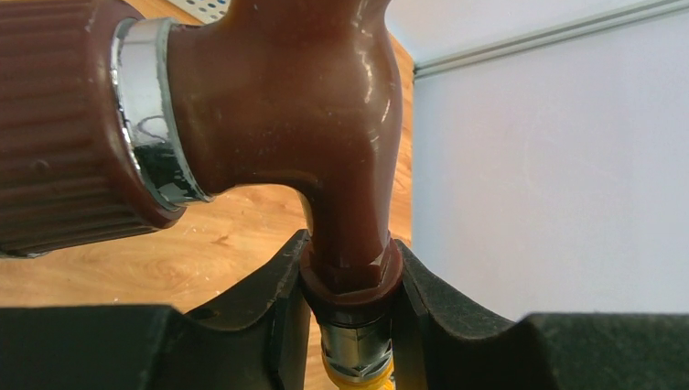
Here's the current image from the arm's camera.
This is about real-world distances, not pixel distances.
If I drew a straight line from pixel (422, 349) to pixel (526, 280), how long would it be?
81.7 cm.
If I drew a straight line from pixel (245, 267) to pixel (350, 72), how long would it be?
43.4 cm.
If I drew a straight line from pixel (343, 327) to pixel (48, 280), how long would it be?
30.6 cm.
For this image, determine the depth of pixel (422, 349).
6.9 cm.
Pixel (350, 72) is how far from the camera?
7.0 cm.
